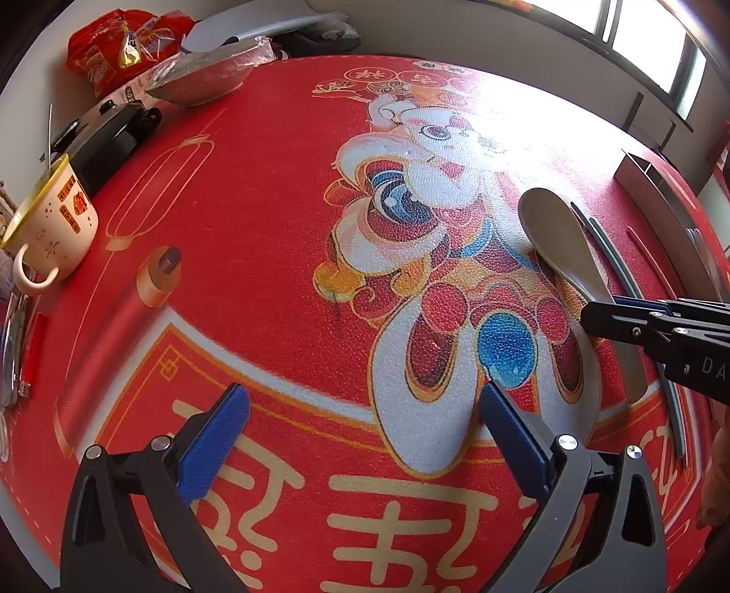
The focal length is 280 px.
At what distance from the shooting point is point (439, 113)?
0.758ft

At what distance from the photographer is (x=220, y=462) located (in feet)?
0.259

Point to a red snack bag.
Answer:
[123, 46]

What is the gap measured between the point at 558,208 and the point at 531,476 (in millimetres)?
152

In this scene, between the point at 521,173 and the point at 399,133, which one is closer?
the point at 521,173

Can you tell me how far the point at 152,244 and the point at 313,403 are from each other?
16.1 centimetres

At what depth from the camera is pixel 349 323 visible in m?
0.129

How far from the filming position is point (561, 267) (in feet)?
0.450

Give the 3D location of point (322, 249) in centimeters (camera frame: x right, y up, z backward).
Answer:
(-2.1, 2.9, -14.9)

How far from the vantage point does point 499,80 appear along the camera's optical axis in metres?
0.324

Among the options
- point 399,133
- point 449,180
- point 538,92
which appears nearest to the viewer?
point 449,180

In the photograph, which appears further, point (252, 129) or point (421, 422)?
point (252, 129)

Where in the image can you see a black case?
(105, 137)

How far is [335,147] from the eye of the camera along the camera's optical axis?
19.6cm

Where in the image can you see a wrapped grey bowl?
(205,78)

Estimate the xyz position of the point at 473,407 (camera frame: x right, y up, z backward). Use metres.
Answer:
(0.049, -0.045, -0.110)

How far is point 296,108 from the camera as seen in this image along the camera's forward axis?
237mm

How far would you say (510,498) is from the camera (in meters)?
0.089

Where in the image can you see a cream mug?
[55,224]

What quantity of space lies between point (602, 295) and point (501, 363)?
0.089m

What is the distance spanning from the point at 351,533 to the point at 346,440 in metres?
0.042
